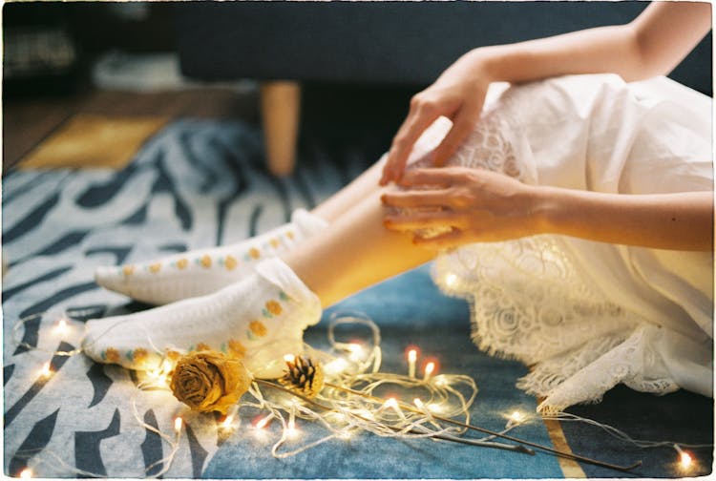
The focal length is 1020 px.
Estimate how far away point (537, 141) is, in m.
0.93
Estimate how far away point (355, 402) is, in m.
0.95
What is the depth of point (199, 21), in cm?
136.8
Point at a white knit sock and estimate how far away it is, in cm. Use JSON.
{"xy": [216, 324], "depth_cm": 95.6}
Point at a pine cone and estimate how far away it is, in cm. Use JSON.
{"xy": [304, 376], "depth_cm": 92.3}
